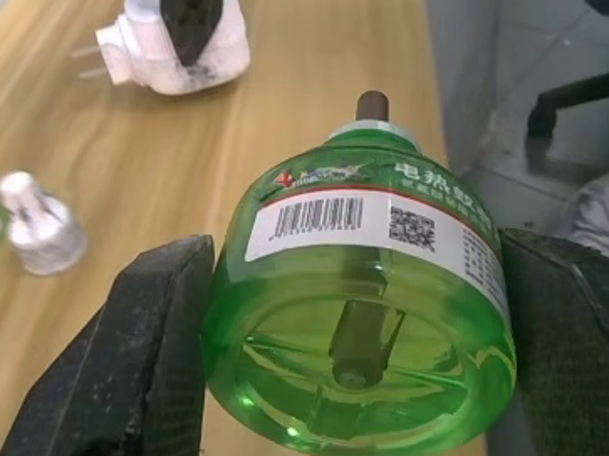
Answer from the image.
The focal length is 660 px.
Does the point at (20, 166) or the green bottle @ (356, 327) sit farther from the camera?
the point at (20, 166)
how far is it the point at (398, 451) to the green bottle @ (356, 327)
(Unit: cm)
2.7 centimetres
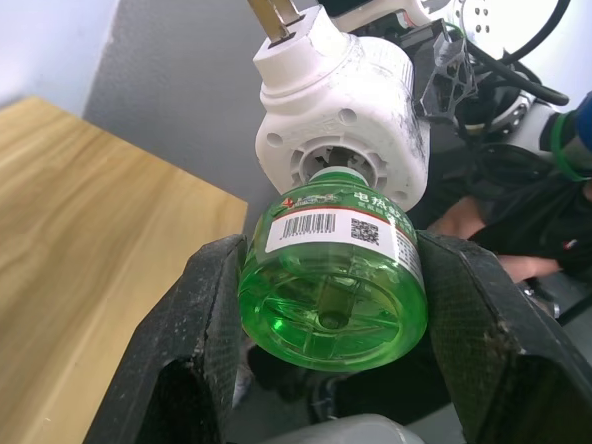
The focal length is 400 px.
how far is it the point at (351, 294) to the green liquid bottle @ (331, 278)
(Unit: cm)
0.6 centimetres
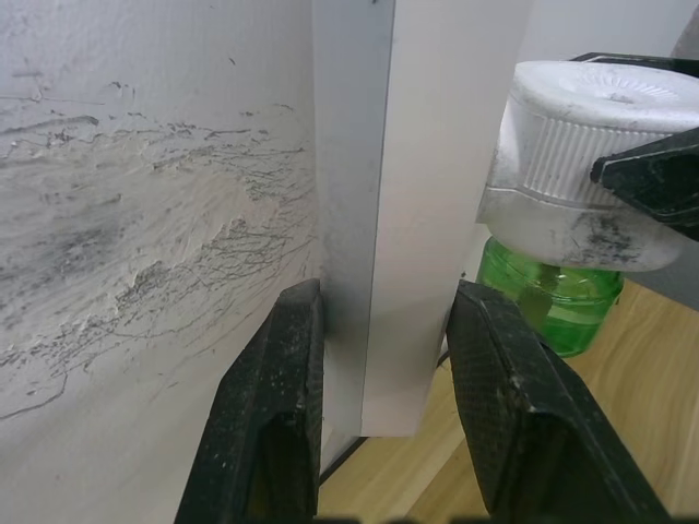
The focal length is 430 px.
how far is it the point at (271, 314) to the point at (135, 209)
(Unit: cm)
4.9 centimetres
